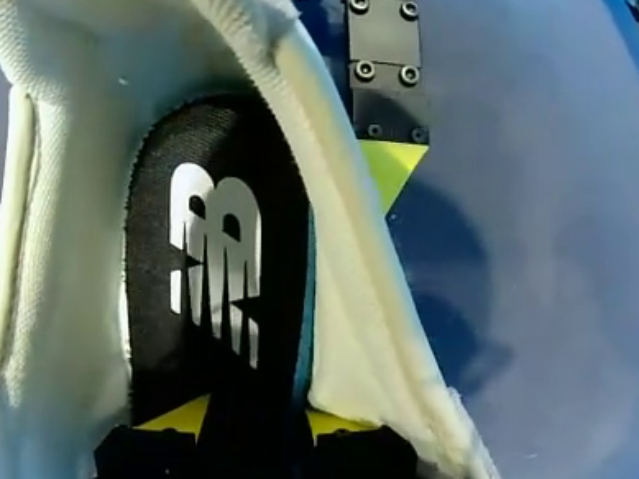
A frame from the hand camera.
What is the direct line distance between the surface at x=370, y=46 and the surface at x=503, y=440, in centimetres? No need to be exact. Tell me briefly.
The real-world distance between the surface at x=370, y=46 and the surface at x=503, y=440 is approximately 17 cm.
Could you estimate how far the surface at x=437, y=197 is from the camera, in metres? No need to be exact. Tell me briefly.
In this image, the depth of the surface at x=437, y=197 is roughly 0.14 m.
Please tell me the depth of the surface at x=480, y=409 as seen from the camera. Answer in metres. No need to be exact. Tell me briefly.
The surface at x=480, y=409 sits 0.13 m from the camera.
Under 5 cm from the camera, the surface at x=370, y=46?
no
